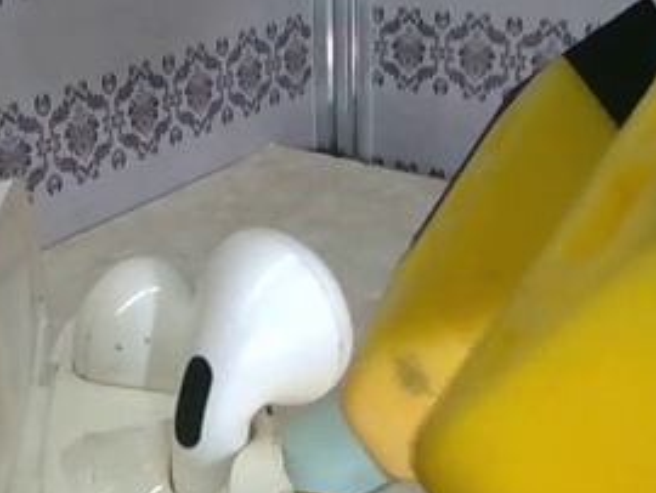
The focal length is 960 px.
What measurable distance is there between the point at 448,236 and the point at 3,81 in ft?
1.618

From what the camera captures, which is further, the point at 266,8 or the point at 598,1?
the point at 266,8

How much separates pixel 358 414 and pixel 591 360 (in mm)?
69

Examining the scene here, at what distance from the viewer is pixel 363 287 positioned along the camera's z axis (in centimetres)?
58.4

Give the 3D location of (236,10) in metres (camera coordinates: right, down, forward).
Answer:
(-0.072, -0.187, 0.748)

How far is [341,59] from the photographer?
85.2cm

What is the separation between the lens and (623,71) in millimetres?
148

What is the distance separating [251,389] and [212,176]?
2.247 feet

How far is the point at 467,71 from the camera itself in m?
0.810

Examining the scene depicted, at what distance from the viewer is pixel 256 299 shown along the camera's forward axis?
0.081m

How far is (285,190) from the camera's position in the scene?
2.378ft

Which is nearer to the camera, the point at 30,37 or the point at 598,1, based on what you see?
the point at 30,37

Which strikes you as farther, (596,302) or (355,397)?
(355,397)

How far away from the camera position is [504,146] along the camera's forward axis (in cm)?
14.6

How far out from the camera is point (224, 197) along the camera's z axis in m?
0.716

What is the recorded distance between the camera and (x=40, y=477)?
0.074m

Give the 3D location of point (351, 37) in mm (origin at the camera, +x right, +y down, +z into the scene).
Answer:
(19, -184, 846)

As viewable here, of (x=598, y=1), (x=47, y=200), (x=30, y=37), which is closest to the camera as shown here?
(x=30, y=37)

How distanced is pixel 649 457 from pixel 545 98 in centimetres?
8.1

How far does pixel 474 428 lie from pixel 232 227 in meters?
0.588

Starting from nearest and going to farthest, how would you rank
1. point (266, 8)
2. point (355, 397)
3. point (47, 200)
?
point (355, 397), point (47, 200), point (266, 8)

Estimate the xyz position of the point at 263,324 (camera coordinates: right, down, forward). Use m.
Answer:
(-0.005, 0.006, 0.079)
